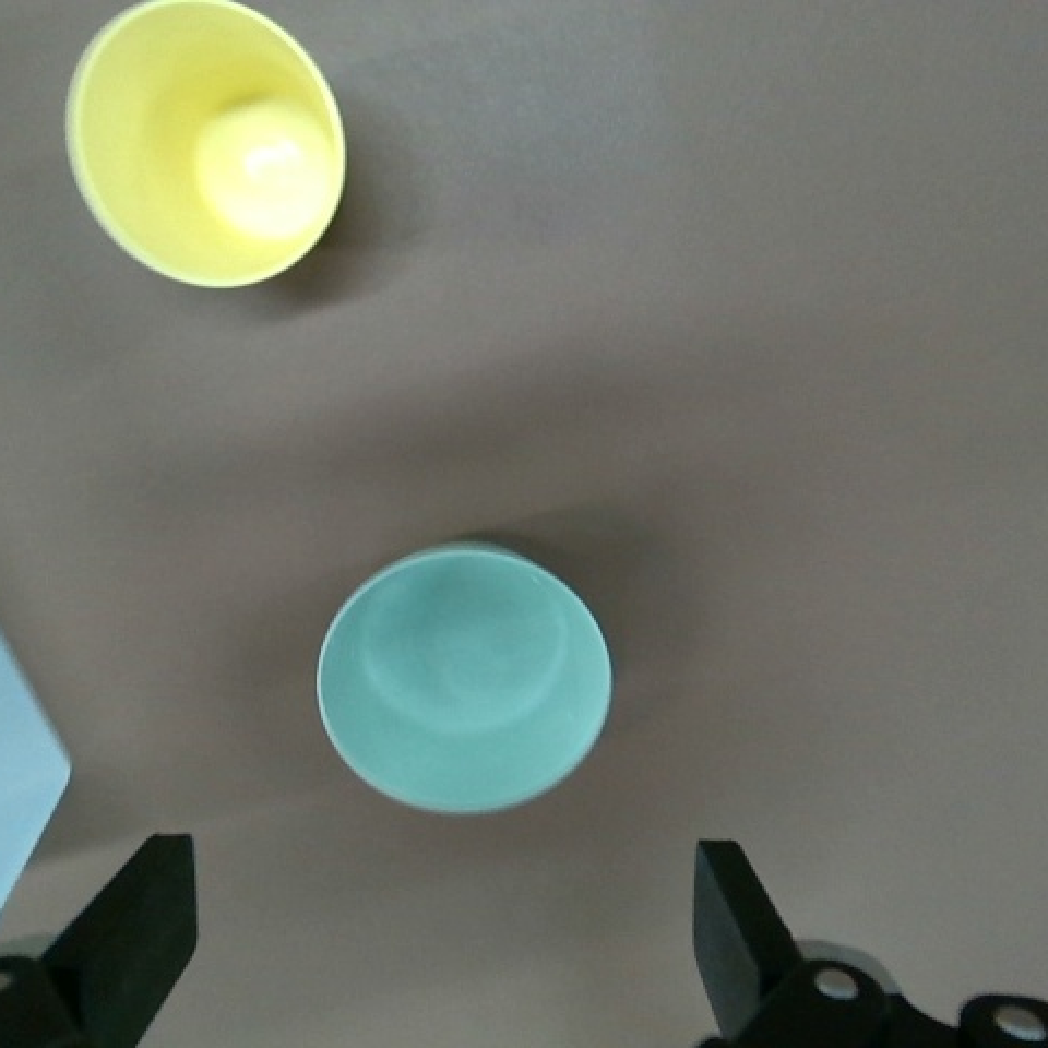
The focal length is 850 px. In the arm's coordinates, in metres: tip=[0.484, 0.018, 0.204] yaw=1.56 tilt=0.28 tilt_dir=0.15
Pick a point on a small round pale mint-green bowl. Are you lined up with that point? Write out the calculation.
Small round pale mint-green bowl: at (463, 675)
Where the gripper would land: (453, 506)
Error right in the image ≈ 0.001 m
Error up in the image ≈ -0.079 m
Image right, in the arm's axes = (cos(yaw), sin(yaw)) = (cos(1.56), sin(1.56)) = (0.011, 1.000)
Image up, in the arm's axes = (-sin(yaw), cos(yaw)) = (-1.000, 0.011)
Move = error right * image right + error up * image up = 0.001 * (0.011, 1.000) + (-0.079) * (-1.000, 0.011) = (0.079, 0.000) m
Target = tip + move = (0.484, 0.018) + (0.079, 0.000) = (0.563, 0.018) m
Length of the move = sqrt(0.079^2 + 0.000^2) = 0.079 m
Lined up (within 0.02 m)? 0.079 >= 0.02, so no
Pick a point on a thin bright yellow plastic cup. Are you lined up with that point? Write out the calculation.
Thin bright yellow plastic cup: at (206, 136)
Where the gripper would land: (453, 506)
Error right in the image ≈ -0.083 m
Error up in the image ≈ 0.145 m
Image right, in the arm's axes = (cos(yaw), sin(yaw)) = (cos(1.56), sin(1.56)) = (0.011, 1.000)
Image up, in the arm's axes = (-sin(yaw), cos(yaw)) = (-1.000, 0.011)
Move = error right * image right + error up * image up = -0.083 * (0.011, 1.000) + 0.145 * (-1.000, 0.011) = (-0.146, -0.081) m
Target = tip + move = (0.484, 0.018) + (-0.146, -0.081) = (0.338, -0.063) m
Length of the move = sqrt((-0.146)^2 + (-0.081)^2) = 0.167 m
Lined up (within 0.02 m)? 0.167 >= 0.02, so no
